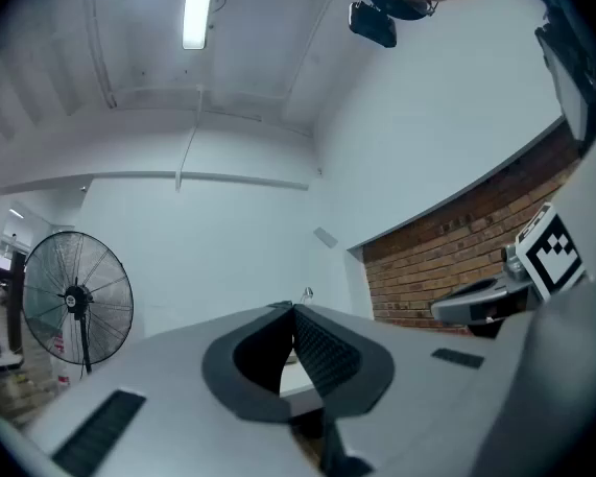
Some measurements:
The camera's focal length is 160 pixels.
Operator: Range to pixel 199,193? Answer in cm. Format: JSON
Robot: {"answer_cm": 114.6}
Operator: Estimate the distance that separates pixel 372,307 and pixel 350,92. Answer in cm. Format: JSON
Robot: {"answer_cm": 197.8}
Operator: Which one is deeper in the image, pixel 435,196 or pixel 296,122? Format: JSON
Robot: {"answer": "pixel 296,122"}
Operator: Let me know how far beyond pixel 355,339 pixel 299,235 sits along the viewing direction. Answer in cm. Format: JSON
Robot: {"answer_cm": 128.4}
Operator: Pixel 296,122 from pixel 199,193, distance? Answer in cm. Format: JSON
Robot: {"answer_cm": 155.1}
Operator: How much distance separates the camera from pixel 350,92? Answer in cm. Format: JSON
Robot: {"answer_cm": 114.9}
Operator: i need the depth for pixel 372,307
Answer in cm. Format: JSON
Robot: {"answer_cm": 115.6}
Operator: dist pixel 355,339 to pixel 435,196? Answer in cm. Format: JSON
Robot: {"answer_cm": 92.2}
